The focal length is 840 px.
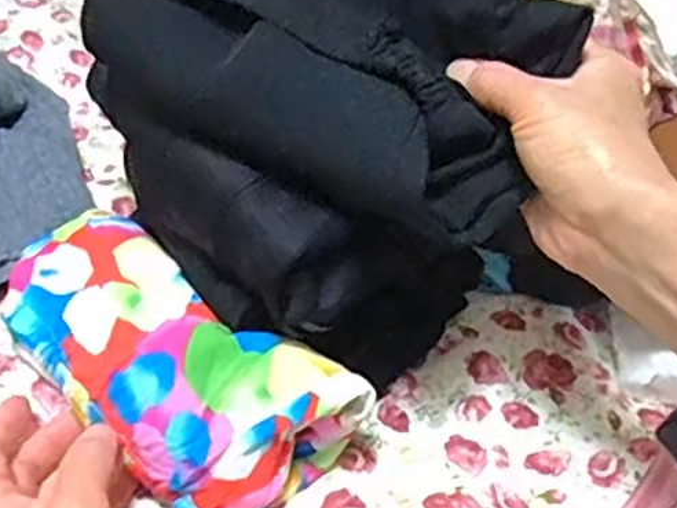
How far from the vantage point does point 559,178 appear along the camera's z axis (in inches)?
13.59

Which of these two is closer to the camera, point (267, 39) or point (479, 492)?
point (267, 39)

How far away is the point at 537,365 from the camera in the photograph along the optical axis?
0.497m

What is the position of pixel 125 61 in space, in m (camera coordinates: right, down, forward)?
(-0.111, -0.101, 0.443)

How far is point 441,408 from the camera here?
18.53 inches

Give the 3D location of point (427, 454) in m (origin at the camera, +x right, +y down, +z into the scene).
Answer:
(0.047, 0.106, 0.444)

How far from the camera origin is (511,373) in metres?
0.490

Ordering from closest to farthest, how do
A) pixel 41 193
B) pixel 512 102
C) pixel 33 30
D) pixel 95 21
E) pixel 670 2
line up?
pixel 512 102, pixel 95 21, pixel 41 193, pixel 670 2, pixel 33 30

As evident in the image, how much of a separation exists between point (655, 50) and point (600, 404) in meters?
0.212

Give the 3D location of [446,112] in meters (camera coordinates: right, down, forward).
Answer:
(0.047, -0.062, 0.366)

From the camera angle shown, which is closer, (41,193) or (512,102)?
(512,102)

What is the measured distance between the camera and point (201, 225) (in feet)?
1.395

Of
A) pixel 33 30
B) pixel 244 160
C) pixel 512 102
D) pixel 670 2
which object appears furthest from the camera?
pixel 33 30

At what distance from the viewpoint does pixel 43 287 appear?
1.512 feet

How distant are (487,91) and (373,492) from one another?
7.94 inches

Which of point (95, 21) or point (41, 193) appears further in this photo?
point (41, 193)

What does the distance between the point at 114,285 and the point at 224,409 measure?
0.100 metres

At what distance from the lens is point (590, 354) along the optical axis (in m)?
0.511

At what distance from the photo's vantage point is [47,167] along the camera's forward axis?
1.858 ft

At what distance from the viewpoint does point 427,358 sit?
1.646 ft

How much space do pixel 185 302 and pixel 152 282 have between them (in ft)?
0.086

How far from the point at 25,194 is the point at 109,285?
0.142 metres

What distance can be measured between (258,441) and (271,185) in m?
0.119
